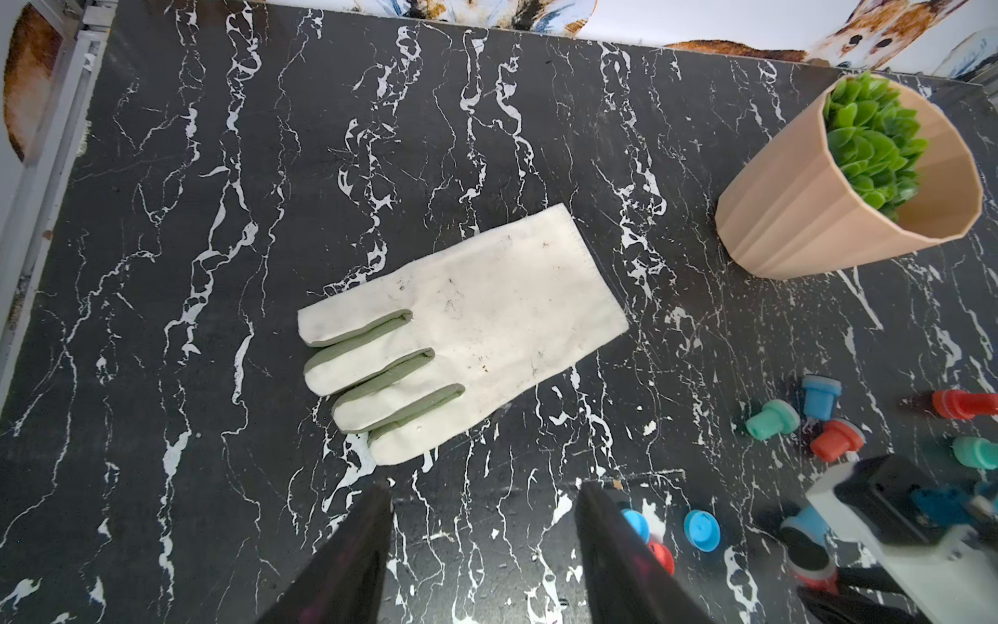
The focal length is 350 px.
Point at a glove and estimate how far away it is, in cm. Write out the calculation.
Location: (459, 330)
Endpoints: (335, 393), (602, 278)
Apparent size = sqrt((602 - 335)**2 + (393 - 278)**2) = 291 px
Real size ~ 24.2 cm
Depth = focal length * real size / apparent size = 350 * 24.2 / 291 = 29.1 cm
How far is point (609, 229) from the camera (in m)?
0.347
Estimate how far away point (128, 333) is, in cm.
25.8
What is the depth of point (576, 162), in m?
0.362
